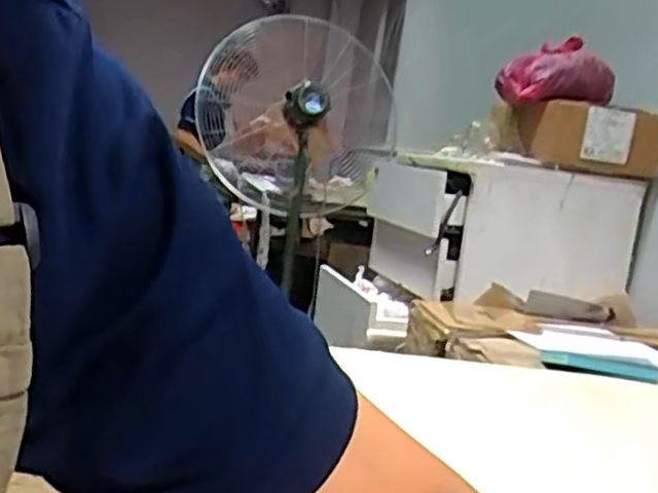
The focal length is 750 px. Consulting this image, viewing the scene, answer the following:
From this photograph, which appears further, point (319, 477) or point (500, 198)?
point (500, 198)

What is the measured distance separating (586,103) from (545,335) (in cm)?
63.6

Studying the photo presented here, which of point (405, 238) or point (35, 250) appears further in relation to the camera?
point (405, 238)

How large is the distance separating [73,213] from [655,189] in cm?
172.9

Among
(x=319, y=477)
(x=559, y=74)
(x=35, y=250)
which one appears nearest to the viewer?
(x=35, y=250)

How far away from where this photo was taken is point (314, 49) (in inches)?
111.34

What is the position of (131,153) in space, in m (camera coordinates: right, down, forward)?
(-0.057, -0.027, 0.215)

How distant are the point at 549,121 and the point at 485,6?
0.285 m

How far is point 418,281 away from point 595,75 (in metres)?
0.557

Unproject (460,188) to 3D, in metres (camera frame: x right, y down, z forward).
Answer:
(0.266, -0.118, 1.547)

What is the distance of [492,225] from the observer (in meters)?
1.565

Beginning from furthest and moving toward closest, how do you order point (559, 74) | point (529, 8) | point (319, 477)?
point (559, 74)
point (529, 8)
point (319, 477)

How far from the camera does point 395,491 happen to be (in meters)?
0.265

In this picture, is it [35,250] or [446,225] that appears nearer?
[35,250]

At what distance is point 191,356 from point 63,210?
6.0 cm

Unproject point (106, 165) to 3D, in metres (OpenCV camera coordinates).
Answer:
(-0.062, -0.022, 0.206)

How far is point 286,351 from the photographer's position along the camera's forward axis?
0.247 metres

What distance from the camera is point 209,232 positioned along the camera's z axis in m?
0.239

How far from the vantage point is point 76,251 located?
19.4cm

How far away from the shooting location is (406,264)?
5.321 feet

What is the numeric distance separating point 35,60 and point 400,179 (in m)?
1.531

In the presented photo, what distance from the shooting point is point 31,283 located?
0.185 meters

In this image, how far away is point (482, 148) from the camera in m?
1.663
